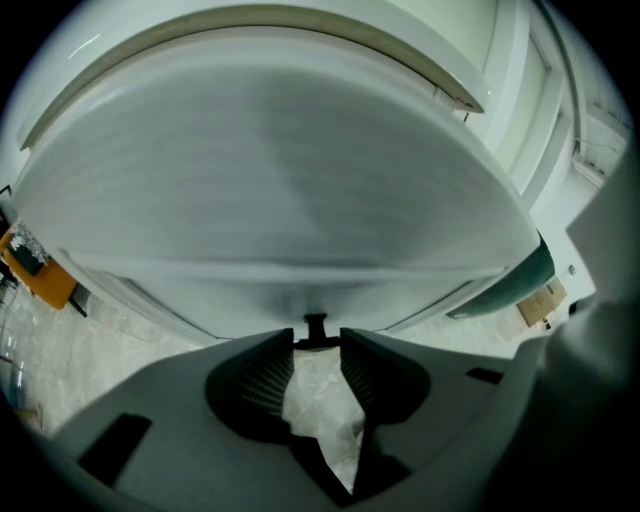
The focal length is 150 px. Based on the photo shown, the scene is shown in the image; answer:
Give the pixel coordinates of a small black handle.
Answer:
[315, 325]

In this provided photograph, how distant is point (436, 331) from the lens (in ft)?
2.15

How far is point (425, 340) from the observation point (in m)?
0.61

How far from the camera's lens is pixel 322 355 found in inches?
20.02
